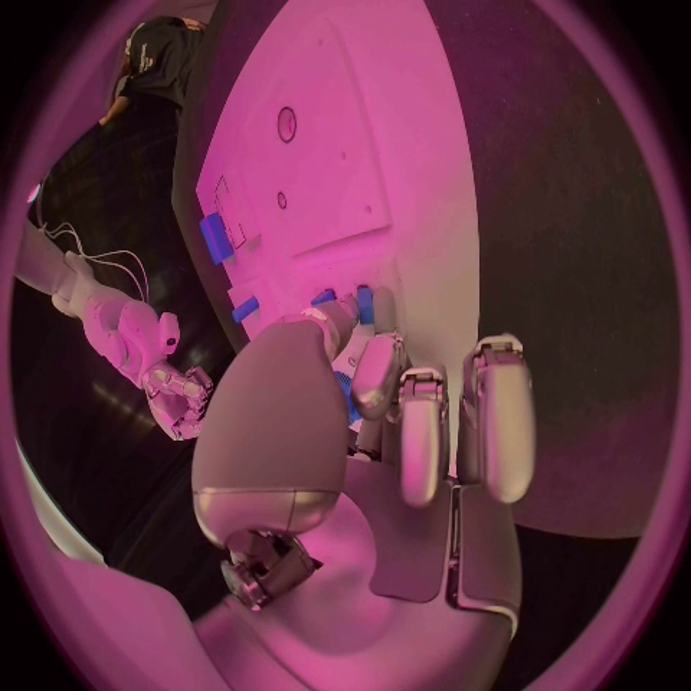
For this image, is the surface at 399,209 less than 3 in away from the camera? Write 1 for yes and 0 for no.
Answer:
0
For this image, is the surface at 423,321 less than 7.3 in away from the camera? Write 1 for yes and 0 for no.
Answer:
1
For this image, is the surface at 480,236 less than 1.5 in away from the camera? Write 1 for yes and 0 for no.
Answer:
0
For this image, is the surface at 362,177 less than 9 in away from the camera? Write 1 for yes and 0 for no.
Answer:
1
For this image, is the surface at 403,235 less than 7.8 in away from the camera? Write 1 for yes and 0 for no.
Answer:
1
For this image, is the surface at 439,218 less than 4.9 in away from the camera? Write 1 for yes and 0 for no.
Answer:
1
